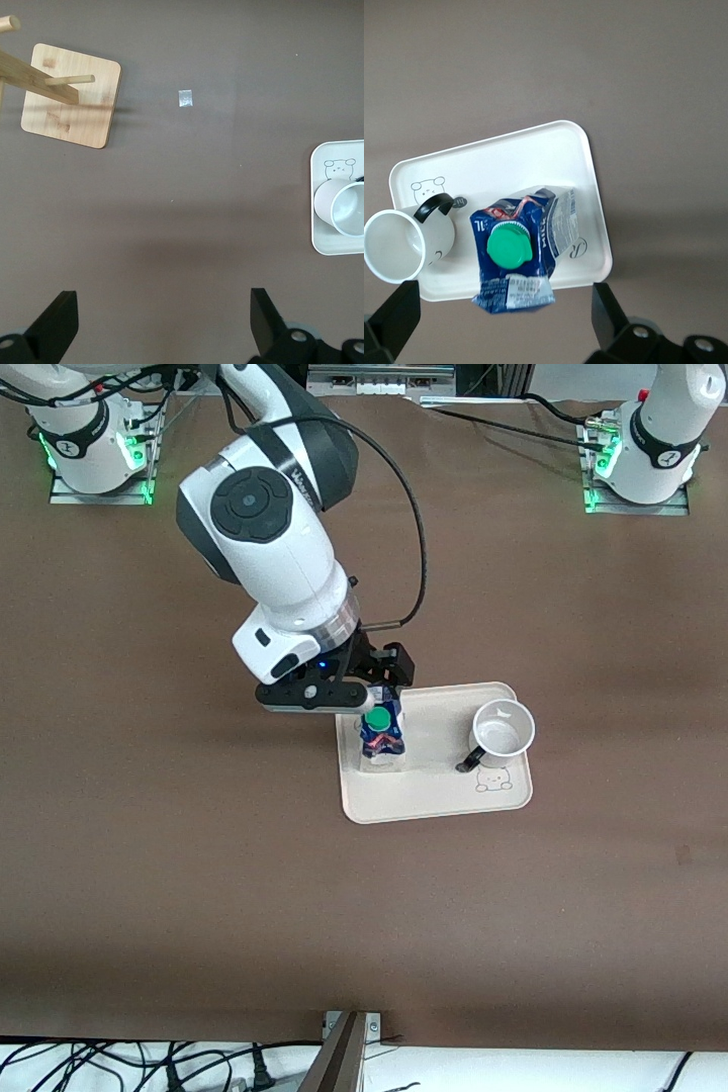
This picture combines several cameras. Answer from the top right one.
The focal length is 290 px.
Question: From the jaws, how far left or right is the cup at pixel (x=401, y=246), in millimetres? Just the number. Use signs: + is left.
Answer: 171

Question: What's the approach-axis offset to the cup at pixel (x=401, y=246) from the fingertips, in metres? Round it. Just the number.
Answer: 0.26

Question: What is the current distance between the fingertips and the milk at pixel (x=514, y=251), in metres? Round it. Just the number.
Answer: 0.05

